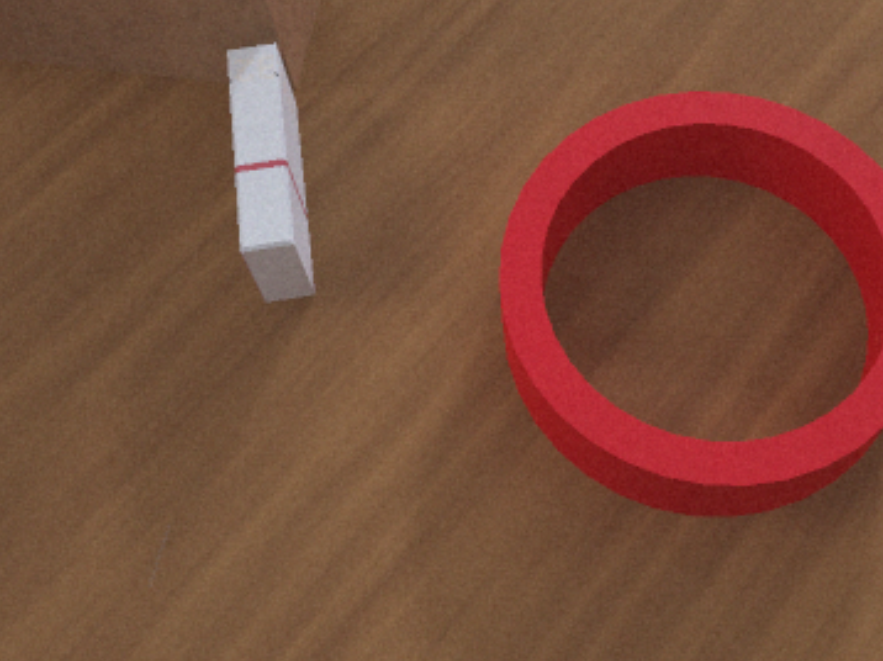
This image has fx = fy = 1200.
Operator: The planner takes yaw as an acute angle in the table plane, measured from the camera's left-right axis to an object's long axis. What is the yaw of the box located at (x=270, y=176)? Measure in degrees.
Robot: 82
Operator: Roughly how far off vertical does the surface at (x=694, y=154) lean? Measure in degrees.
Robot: 0
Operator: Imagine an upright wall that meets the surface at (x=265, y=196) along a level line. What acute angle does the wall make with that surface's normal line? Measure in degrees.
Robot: 0
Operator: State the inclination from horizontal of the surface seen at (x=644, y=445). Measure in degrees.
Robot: 0
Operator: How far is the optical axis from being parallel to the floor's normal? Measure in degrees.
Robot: 24
